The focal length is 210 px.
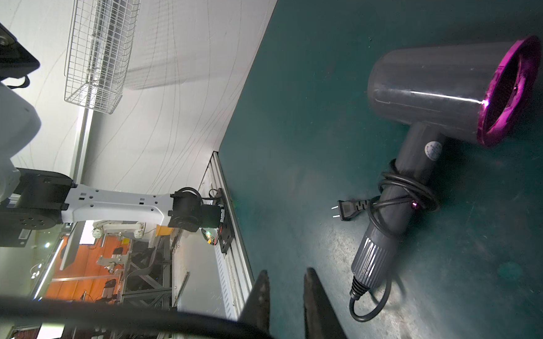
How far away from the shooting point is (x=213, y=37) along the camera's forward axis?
2.193ft

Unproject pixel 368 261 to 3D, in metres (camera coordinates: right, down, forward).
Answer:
(0.104, 0.091, 0.221)

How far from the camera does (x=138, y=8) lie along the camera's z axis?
0.552 meters

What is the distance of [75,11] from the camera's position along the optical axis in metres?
0.525

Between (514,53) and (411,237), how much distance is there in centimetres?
17.0

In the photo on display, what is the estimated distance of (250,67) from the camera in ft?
2.463

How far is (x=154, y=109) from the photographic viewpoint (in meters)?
0.727

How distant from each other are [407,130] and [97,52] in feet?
2.444

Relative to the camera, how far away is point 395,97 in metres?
0.205

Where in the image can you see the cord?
(108, 314)

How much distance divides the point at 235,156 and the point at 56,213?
41.3 cm

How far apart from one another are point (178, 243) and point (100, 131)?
0.574 meters

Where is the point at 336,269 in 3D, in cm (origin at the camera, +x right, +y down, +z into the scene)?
(9.2, 13.0, 29.3)

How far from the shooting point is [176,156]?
0.843 metres

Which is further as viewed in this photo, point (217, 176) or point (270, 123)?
point (217, 176)

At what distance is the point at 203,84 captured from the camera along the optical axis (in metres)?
0.733

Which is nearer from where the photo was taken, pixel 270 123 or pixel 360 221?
pixel 360 221

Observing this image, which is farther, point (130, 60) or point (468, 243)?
point (130, 60)
